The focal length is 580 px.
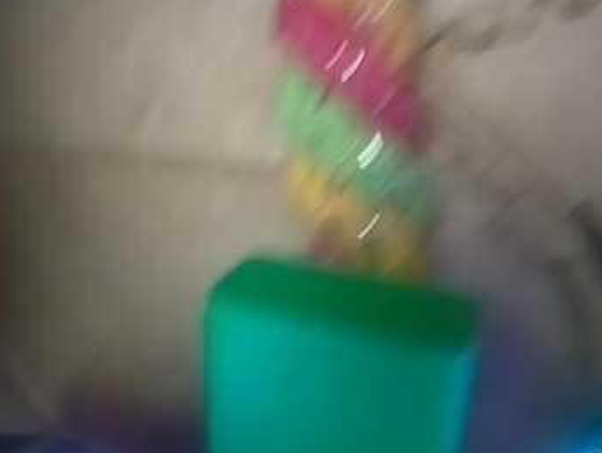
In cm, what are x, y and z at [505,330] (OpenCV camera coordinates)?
(3.0, 1.5, 8.4)

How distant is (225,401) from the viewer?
6.9 cm

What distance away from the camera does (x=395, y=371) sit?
0.06m

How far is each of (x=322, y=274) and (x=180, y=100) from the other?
36 millimetres

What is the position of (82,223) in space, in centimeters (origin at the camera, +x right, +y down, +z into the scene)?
(-3.6, -0.1, 9.4)

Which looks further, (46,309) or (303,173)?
(46,309)

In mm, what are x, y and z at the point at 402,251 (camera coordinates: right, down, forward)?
(13, 3, 73)

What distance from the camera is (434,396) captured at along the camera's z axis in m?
0.06

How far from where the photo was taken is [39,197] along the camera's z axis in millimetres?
95

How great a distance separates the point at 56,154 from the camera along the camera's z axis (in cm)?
9.4

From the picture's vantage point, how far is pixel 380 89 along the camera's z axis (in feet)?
0.23

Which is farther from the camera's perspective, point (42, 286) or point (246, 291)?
point (42, 286)

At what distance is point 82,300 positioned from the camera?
96mm

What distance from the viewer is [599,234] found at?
81mm

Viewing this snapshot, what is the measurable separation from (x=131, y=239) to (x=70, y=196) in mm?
12

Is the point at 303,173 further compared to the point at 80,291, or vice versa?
the point at 80,291

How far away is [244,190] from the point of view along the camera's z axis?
0.09m

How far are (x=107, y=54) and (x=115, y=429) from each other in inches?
2.42

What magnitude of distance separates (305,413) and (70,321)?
0.165 ft

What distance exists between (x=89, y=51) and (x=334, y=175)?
0.05 m
